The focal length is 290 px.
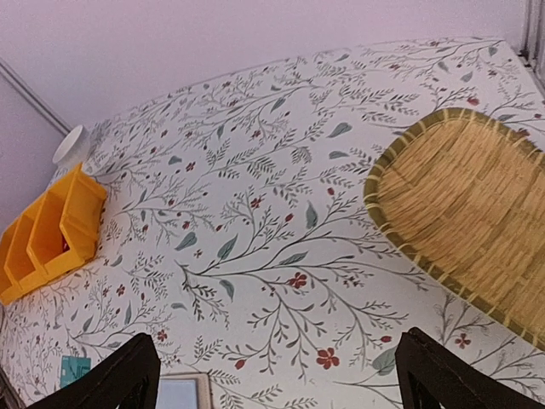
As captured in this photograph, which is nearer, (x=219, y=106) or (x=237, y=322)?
(x=237, y=322)

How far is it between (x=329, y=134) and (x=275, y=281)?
0.601 feet

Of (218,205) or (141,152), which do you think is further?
(141,152)

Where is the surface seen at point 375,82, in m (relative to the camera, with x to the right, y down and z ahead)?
(0.139, -0.164, 0.355)

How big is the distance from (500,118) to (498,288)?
0.20 meters

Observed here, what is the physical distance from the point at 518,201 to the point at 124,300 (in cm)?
44.5

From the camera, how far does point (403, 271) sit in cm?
22.2

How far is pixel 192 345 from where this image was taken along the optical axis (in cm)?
25.9

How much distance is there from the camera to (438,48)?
346 mm

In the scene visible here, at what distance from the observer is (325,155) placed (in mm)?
321

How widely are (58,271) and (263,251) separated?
0.36 metres

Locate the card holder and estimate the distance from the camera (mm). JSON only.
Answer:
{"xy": [183, 393], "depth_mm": 233}

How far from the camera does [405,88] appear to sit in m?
0.33

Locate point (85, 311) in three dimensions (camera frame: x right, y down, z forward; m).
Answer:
(-0.277, 0.159, 0.345)

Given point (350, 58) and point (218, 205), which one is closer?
point (218, 205)

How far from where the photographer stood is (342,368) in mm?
200

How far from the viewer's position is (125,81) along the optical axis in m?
0.58

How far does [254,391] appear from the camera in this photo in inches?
8.41

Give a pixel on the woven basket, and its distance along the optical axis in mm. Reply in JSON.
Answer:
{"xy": [477, 214], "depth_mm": 209}
